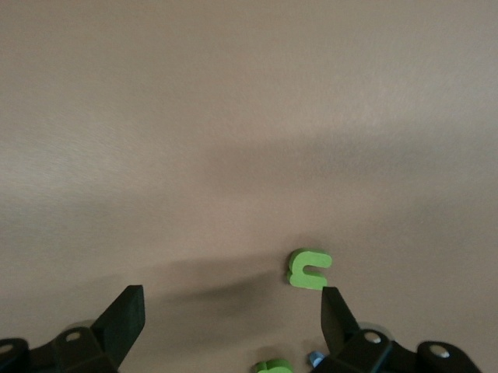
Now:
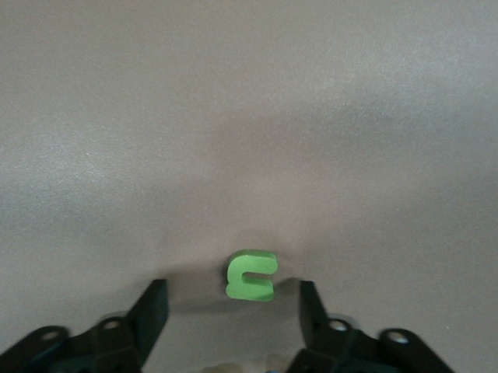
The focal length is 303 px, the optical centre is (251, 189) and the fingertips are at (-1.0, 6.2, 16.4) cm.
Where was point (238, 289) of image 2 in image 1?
[299, 279]
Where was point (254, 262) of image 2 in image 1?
[314, 257]
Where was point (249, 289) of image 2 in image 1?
[309, 279]
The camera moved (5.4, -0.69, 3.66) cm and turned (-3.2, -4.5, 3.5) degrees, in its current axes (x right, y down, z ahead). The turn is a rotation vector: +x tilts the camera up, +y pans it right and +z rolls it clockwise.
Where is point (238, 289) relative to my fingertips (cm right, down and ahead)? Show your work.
Same point in image 1: (299, 279)
Lens distortion: small
Corrected for the turn = (299, 279) rotated by (3.2, 4.5, -3.5) degrees = (328, 258)
Shift in x = 328 - 238 = 90 px
Pixels from centre = 328 - 251 = 77 px
Depth = (focal length * move right - pixels from centre * move ahead) / shift = (303 * 5.4 - 77 * 3.66) / 90 = (1636.2 - 281.82) / 90 = 1354.38 / 90 = 15.0 cm
Right of the camera = (x - centre x) * depth / focal length = (238 - 251) * 15.0 / 303 = -0.6 cm
Down from the camera = (y - centre y) * depth / focal length = (289 - 189) * 15.0 / 303 = 5.0 cm
Offset = (right, down, depth) - fingertips = (-0.6, 5.0, 15.0) - (-1.0, 6.2, 16.4) = (0.4, -1.2, -1.4) cm
Between the fingers? maybe
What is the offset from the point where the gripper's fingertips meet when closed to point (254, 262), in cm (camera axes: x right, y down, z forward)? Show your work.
Same point in image 1: (314, 257)
Lens distortion: small
Corrected for the turn = (314, 257) rotated by (3.2, 4.5, -3.5) degrees = (342, 236)
Shift in x = 342 - 254 = 88 px
Pixels from centre = 342 - 251 = 91 px
Depth = (focal length * move right - pixels from centre * move ahead) / shift = (303 * 5.4 - 91 * 3.66) / 88 = (1636.2 - 333.06) / 88 = 1303.14 / 88 = 14.8 cm
Right of the camera = (x - centre x) * depth / focal length = (254 - 251) * 14.8 / 303 = 0.1 cm
Down from the camera = (y - centre y) * depth / focal length = (262 - 189) * 14.8 / 303 = 3.6 cm
Offset = (right, down, depth) - fingertips = (0.1, 3.6, 14.8) - (-1.0, 6.2, 16.4) = (1.1, -2.6, -1.6) cm
Between the fingers? no
